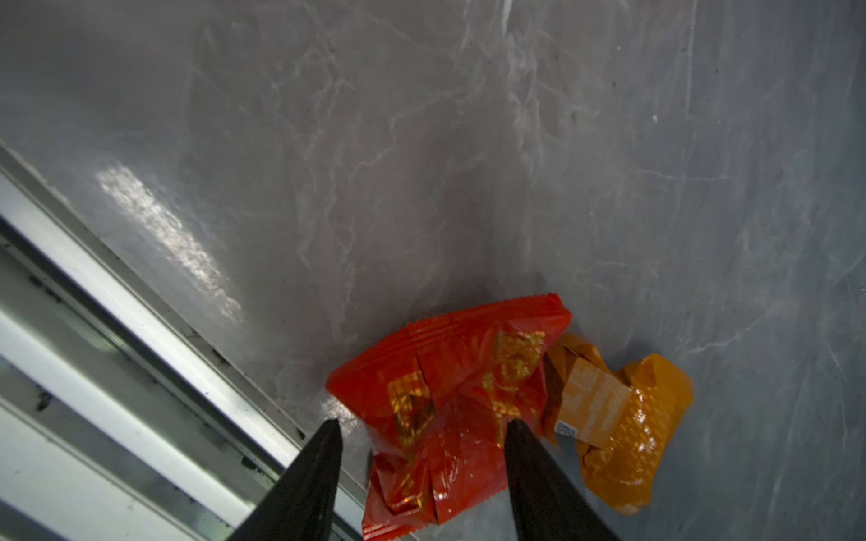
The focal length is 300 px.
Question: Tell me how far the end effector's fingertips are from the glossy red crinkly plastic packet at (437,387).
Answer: 0.014 m.

